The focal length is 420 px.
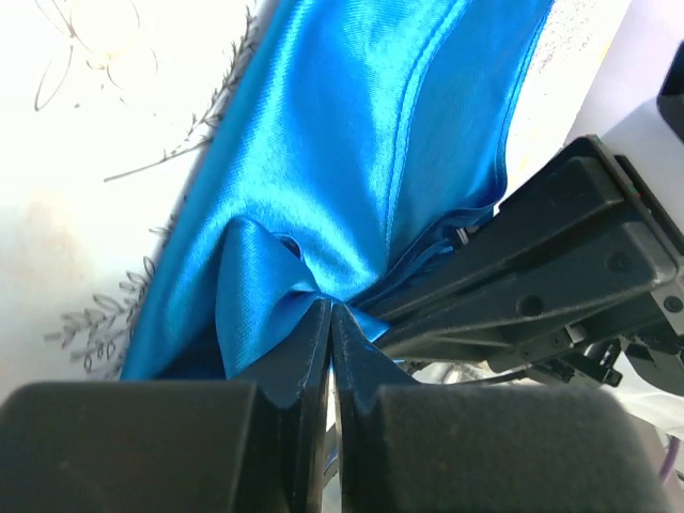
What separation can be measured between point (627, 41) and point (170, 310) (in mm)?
567

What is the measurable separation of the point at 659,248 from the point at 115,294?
164 millimetres

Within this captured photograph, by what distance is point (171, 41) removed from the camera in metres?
0.070

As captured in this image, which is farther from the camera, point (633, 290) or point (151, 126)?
point (633, 290)

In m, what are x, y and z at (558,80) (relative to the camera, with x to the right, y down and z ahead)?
(0.177, -0.141, 0.326)

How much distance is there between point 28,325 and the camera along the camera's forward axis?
75mm

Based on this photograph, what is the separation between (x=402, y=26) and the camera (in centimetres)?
11.8

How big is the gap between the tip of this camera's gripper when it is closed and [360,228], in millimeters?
32

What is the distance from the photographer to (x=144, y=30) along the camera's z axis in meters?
0.066

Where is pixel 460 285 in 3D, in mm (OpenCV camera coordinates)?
(52, 10, 173)

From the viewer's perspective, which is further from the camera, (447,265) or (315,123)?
(447,265)

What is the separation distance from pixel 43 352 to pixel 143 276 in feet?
0.076

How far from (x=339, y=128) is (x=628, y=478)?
0.105 meters

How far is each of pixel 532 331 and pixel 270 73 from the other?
152 mm

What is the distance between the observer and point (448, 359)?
203 millimetres

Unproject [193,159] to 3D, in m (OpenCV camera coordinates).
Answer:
(-0.029, -0.021, 0.086)

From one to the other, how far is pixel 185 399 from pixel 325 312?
3.79 inches

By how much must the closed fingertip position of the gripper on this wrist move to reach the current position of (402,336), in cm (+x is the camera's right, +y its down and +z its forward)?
(3.0, 1.3, 2.5)

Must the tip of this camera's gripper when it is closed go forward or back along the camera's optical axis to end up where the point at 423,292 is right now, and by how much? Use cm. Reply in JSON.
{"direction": "forward", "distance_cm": 2.7}

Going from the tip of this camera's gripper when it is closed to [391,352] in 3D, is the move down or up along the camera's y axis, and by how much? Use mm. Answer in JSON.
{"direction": "down", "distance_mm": 21}

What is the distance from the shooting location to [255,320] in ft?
0.335

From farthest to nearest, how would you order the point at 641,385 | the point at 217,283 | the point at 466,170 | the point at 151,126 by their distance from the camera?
the point at 641,385 > the point at 466,170 > the point at 217,283 > the point at 151,126

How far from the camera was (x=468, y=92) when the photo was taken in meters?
0.181

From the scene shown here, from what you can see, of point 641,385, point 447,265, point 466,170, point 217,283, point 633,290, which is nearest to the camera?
point 217,283

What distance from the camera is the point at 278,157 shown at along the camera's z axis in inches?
4.05

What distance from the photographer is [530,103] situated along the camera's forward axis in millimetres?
291

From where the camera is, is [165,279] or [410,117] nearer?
[165,279]
